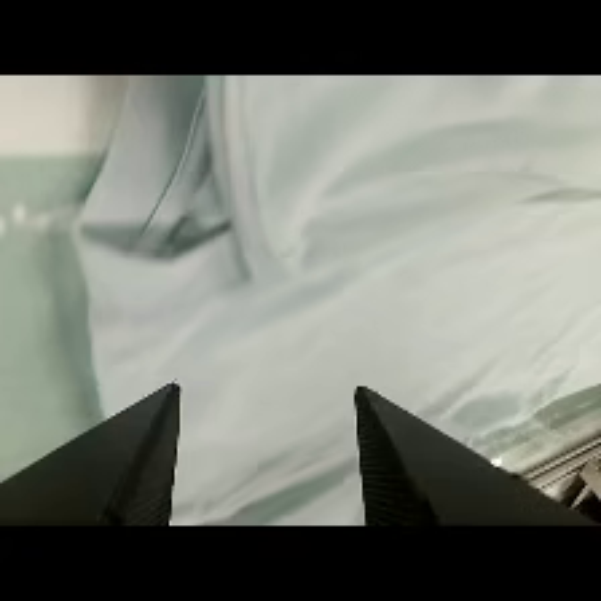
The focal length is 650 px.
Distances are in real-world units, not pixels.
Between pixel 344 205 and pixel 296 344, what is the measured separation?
69 millimetres

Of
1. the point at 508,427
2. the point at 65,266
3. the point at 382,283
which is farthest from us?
the point at 508,427

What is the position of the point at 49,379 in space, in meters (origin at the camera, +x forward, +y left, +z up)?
(0.224, 0.080, -0.024)

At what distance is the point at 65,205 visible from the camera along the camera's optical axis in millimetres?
190

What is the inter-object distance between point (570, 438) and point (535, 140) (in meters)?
0.386

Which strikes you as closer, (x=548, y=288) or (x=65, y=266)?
(x=65, y=266)

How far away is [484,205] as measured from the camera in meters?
0.306

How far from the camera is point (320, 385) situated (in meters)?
0.316

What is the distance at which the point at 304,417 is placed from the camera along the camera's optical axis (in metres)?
0.324

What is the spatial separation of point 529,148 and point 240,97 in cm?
16.3

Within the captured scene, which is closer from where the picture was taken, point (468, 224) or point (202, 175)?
point (202, 175)

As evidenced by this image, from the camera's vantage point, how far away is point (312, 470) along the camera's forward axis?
0.359 m

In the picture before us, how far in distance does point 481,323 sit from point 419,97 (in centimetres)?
16.9

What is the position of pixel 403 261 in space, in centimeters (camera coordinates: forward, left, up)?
(29.7, -5.7, 2.3)

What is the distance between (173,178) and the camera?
0.669ft

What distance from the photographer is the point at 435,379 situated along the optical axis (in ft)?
1.247

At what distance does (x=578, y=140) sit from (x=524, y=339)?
14.2 cm

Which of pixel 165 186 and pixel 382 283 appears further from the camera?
pixel 382 283

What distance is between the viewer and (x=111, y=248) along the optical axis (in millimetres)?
207

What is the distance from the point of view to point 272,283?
0.257 m

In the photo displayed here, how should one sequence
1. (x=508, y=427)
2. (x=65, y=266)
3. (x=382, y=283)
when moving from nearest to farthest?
(x=65, y=266)
(x=382, y=283)
(x=508, y=427)

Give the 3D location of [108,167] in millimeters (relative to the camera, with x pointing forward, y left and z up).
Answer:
(190, 51, 42)

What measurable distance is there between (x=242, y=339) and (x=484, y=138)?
0.135 metres
